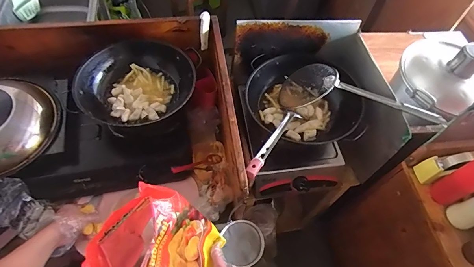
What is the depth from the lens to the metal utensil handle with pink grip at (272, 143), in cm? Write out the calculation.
Opposite edges: (297, 113), (247, 175)
Real size across the line of sight ~ 20.5 cm
Apparent size = sqrt((297 - 247)**2 + (175 - 113)**2) = 80 px
Focal length ~ 300 px
Depth = focal length * real size / apparent size = 300 * 20.5 / 80 = 76.9 cm
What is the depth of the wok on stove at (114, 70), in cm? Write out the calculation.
Opposite edges: (71, 83), (195, 83)
Real size across the line of sight ~ 35.2 cm
Apparent size = 195 - 71 = 124 px
Depth = focal length * real size / apparent size = 300 * 35.2 / 124 = 85.2 cm
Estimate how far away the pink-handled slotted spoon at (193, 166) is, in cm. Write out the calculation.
Opposite edges: (173, 173), (222, 157)
Real size across the line of sight ~ 14.9 cm
Apparent size = sqrt((222 - 173)**2 + (173 - 157)**2) = 52 px
Depth = focal length * real size / apparent size = 300 * 14.9 / 52 = 86.0 cm
